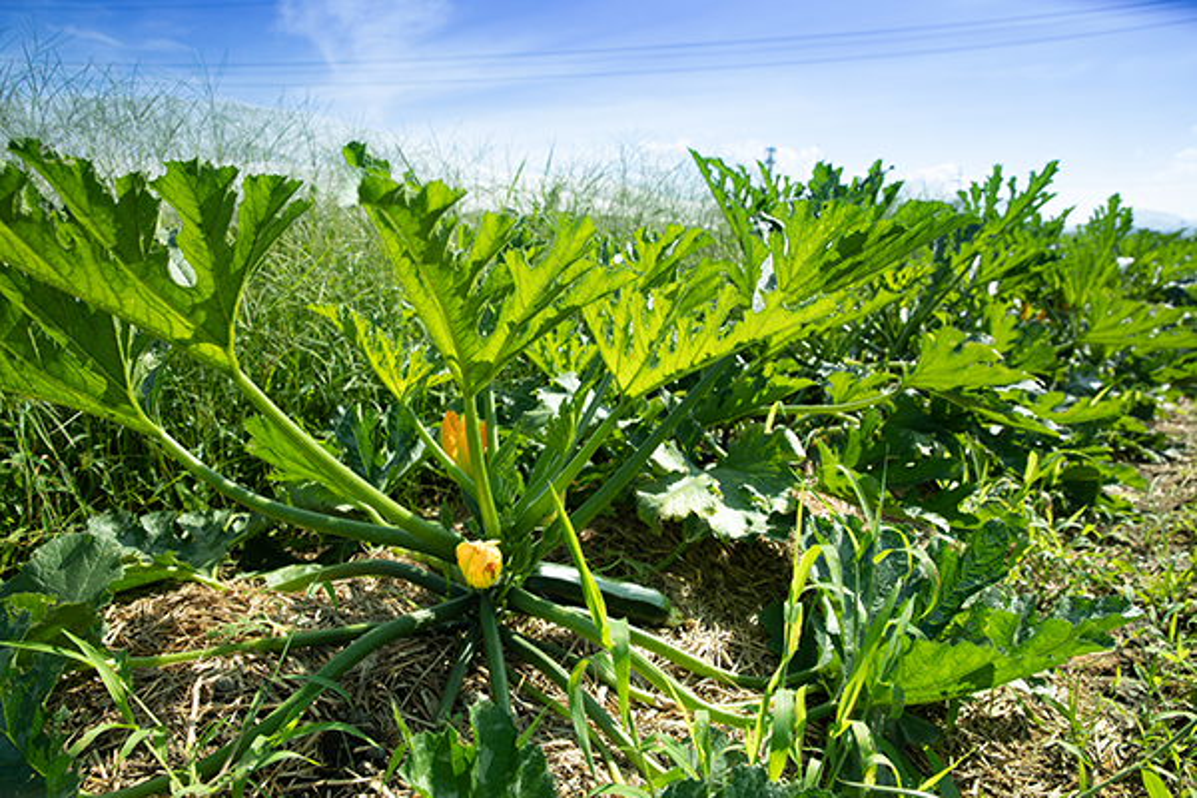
how wide the small green zucchini is, in cm? Return JSON.
=> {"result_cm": 3.7}
camera to the small green zucchini distance pls
(Unit: cm) Return JSON.
=> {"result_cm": 100.5}
